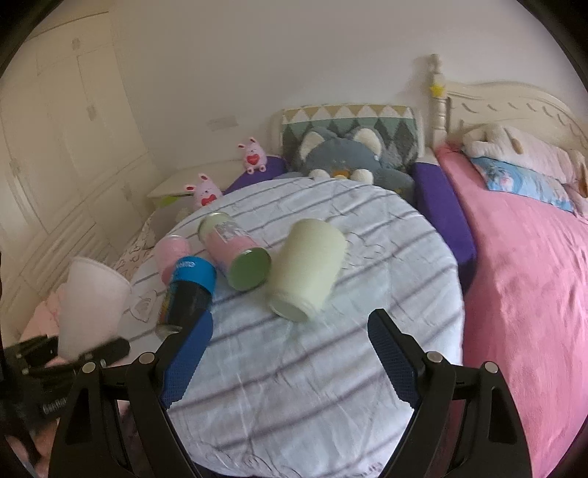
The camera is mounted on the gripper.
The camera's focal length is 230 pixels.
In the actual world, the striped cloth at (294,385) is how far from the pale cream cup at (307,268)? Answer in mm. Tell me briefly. They're about 122 millimeters apart.
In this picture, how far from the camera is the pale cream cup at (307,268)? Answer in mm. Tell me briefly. The pale cream cup at (307,268) sits about 234 millimeters away.
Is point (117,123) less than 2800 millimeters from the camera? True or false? True.
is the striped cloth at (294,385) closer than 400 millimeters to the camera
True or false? True.
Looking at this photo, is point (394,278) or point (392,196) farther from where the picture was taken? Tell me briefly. Point (392,196) is further.
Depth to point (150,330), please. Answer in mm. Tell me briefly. Looks like 275 millimeters.
